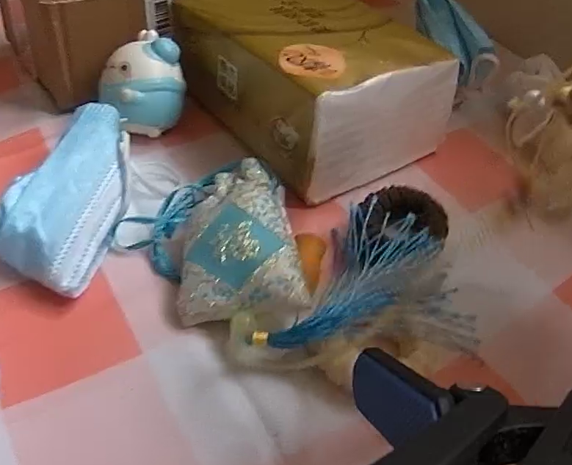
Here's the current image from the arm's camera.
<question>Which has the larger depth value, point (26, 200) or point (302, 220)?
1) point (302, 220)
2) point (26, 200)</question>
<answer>1</answer>
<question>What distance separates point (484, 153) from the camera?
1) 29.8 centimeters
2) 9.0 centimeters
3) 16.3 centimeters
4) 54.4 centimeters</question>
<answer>1</answer>
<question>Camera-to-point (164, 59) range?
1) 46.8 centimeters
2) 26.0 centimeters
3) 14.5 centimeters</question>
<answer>2</answer>
